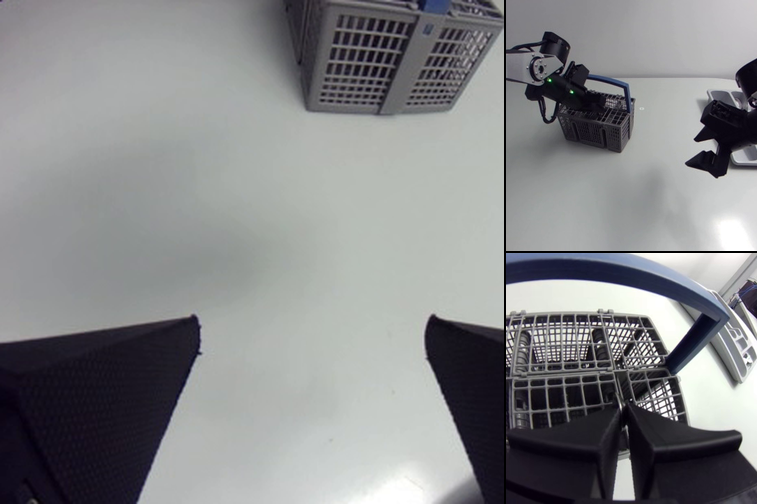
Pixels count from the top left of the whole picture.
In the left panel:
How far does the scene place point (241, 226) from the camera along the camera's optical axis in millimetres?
265

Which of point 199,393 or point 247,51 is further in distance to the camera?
point 247,51

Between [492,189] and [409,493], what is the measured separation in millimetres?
258

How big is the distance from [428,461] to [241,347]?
0.15m

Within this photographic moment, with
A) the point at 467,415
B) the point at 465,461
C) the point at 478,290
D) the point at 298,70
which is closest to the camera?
the point at 467,415

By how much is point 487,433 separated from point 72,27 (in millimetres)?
523

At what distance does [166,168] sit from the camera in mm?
284

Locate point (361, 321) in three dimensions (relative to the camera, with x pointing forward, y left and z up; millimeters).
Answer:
(238, -73, -47)

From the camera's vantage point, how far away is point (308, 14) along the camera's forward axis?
252 millimetres

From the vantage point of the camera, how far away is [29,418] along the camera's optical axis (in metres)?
0.04

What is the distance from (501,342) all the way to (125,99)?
34.3 cm

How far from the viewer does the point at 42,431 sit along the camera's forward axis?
0.05 m

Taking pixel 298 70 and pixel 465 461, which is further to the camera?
pixel 298 70

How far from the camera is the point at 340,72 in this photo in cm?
25.2

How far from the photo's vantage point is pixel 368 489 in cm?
19.8

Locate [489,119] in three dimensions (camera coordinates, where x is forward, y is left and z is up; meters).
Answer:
(0.299, -0.236, 0.134)

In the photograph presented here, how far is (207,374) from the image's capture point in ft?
0.76
